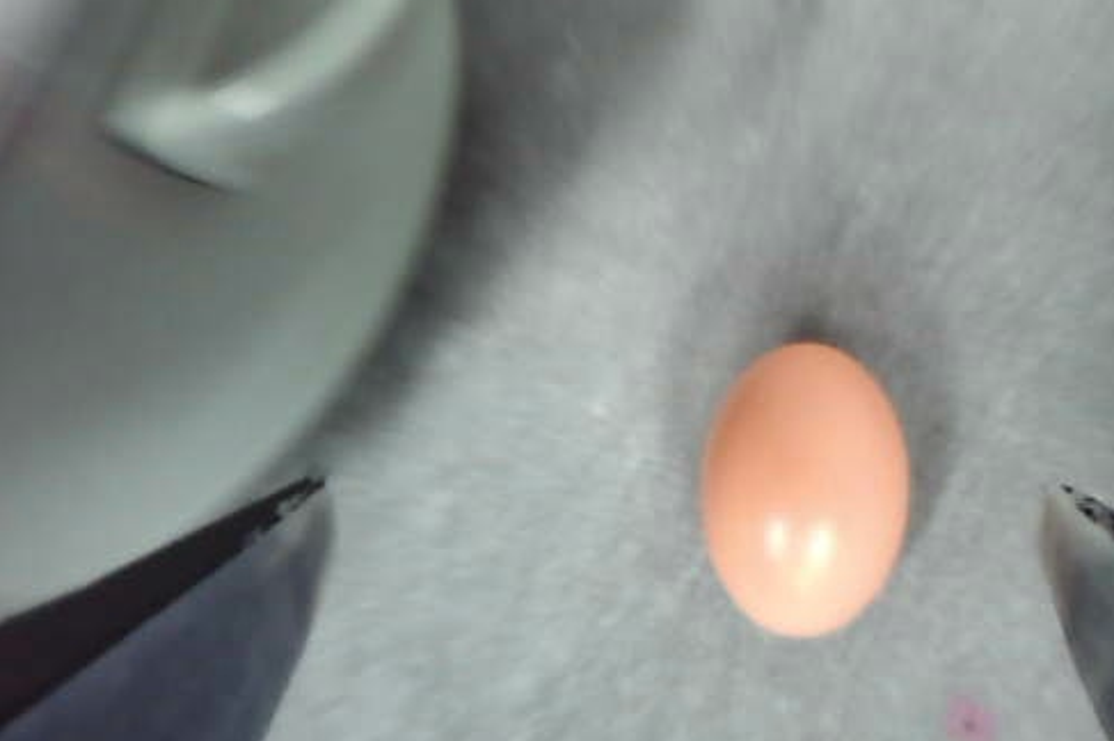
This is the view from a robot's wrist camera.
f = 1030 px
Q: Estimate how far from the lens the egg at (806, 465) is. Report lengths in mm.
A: Roughly 199 millimetres from the viewpoint.
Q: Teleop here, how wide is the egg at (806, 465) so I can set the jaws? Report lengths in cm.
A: I'd say 4.1 centimetres.
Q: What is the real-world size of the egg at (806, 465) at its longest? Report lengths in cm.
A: Maybe 5.8 centimetres.
